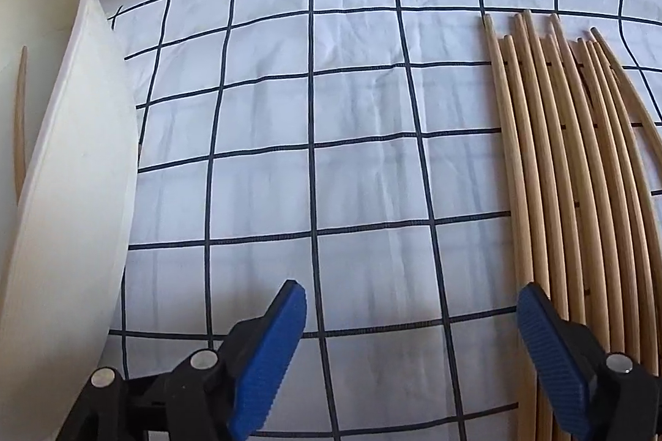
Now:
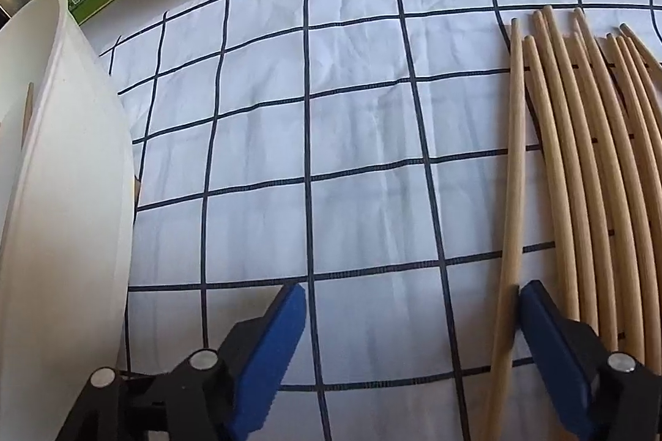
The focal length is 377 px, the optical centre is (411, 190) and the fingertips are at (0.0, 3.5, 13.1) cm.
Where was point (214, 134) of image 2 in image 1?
[220, 103]
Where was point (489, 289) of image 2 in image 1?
[473, 246]
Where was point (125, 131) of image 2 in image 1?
[130, 94]
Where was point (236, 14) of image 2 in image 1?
out of view
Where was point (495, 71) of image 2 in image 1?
[478, 63]
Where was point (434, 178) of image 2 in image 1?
[425, 150]
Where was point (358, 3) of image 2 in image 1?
out of view
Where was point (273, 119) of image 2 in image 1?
[279, 91]
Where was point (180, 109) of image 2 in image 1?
[184, 78]
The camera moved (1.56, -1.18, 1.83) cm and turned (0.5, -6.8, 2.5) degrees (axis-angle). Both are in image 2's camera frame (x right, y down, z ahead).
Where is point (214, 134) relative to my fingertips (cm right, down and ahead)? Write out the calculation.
Match in image 1: (220, 103)
Lens distortion: noticeable, but triangulation still works here
With the camera's turn undone = (220, 103) rotated by (-0.5, 6.8, -2.5) degrees = (270, 118)
Shift in x = 270 - 214 = 56 px
Pixels from centre = 270 - 411 = -141 px
Depth = (focal length × move right - pixels from centre × move ahead) / shift = (377 × 1.56 - (-141) × 1.83) / 56 = (588.12 - (-258.03)) / 56 = 846.15 / 56 = 15.1 cm
Right of the camera ≈ -8.9 cm
Down from the camera ≈ -2.5 cm
From the fingertips = (right, down, depth) - fingertips = (-8.9, -2.5, 15.1) - (0.0, 3.5, 13.1) = (-8.9, -6.0, 2.0) cm
Between the fingers? no
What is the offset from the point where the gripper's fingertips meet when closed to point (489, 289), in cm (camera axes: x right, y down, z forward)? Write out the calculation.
Match in image 1: (473, 246)
Lens distortion: too large to triangulate
Depth ≈ 12.4 cm
Right of the camera = (x - centre x) × depth / focal length = (489 - 411) × 12.4 / 377 = 2.6 cm
Down from the camera = (y - centre y) × depth / focal length = (289 - 190) × 12.4 / 377 = 3.3 cm
From the fingertips = (right, down, depth) - fingertips = (2.6, 3.3, 12.4) - (0.0, 3.5, 13.1) = (2.6, -0.2, -0.7) cm
Between the fingers? maybe
